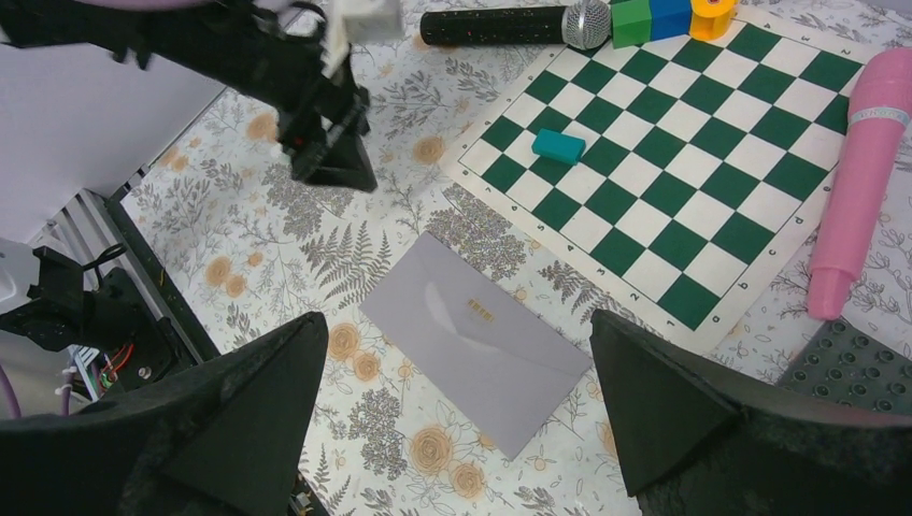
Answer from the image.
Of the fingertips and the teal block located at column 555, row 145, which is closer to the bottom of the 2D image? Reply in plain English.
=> The fingertips are nearer the bottom of the 2D image than the teal block located at column 555, row 145.
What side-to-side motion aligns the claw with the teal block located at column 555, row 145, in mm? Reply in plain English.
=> The arm's lateral step to align the jaws with the teal block located at column 555, row 145 is 98 mm right.
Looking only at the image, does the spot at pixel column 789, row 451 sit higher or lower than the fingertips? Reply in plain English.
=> In the image, the spot at pixel column 789, row 451 appears lower than the fingertips.
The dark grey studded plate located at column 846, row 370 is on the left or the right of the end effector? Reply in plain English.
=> Measured against the claw, the dark grey studded plate located at column 846, row 370 lies right.
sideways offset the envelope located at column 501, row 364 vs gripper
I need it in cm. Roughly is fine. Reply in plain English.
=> The left-right offset of the envelope located at column 501, row 364 with respect to the end effector is 4 cm right.
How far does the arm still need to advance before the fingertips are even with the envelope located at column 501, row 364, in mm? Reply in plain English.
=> The forward distance from the fingertips along the approach axis to the envelope located at column 501, row 364 is 120 mm.
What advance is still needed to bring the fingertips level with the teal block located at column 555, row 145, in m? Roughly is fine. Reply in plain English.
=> Along the gripper's pointing direction, the teal block located at column 555, row 145 lies ahead of the fingertips by 0.32 m.
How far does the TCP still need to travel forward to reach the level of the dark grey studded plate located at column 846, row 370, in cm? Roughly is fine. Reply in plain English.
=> The axial distance from the jaws to the dark grey studded plate located at column 846, row 370 is 7 cm.
